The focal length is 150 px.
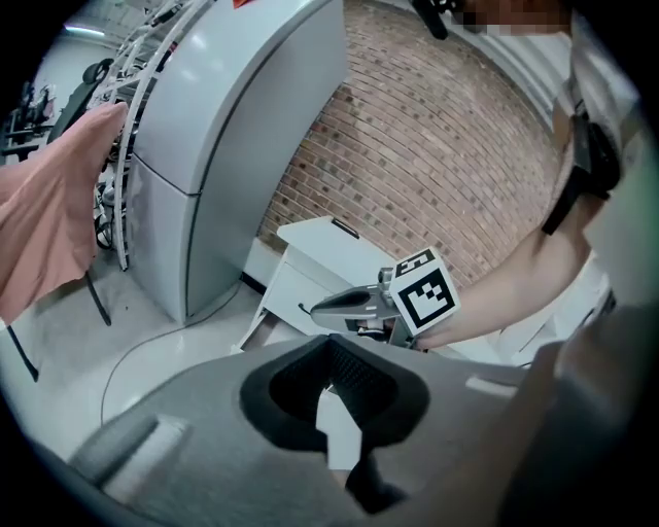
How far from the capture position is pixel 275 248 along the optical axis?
3.316ft

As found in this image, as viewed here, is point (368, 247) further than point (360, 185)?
No

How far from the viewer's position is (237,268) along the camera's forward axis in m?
0.938

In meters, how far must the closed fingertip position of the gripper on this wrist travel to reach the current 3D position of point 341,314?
0.087

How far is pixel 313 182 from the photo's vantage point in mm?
830

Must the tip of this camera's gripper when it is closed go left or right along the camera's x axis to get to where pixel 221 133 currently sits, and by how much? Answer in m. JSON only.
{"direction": "left", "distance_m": 0.303}

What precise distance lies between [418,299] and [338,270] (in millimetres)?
196

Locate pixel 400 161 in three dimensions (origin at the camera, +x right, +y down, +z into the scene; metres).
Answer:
(0.378, -0.549, 0.718)

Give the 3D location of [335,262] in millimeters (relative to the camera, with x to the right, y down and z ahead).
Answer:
(11, 3, 353)

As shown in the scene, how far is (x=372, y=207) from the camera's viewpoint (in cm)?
82.9

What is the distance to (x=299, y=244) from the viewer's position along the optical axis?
1.052 feet

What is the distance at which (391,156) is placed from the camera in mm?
718

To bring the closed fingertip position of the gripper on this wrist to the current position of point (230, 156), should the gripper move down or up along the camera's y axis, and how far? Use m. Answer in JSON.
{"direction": "up", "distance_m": 0.385}

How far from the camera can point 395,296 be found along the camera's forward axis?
0.499ft

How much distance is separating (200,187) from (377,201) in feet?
2.625

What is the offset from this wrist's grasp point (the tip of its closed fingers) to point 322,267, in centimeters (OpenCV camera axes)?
(-2.7, -4.0, 27.9)

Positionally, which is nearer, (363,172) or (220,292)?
(363,172)

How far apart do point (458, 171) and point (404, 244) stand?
21.90 inches

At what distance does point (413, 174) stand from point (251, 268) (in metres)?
1.185

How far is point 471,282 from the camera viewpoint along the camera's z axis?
87.8 cm

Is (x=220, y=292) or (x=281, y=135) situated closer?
(x=281, y=135)

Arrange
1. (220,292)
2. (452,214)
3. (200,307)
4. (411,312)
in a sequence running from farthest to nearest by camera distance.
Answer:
(220,292), (452,214), (200,307), (411,312)

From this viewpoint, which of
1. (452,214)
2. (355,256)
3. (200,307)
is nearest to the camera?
(355,256)

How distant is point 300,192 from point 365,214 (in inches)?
15.68

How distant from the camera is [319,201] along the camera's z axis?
2.826ft

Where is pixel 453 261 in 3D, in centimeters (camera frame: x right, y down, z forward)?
(79.7, 0.2, 85.5)

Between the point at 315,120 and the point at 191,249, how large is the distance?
90.0 cm
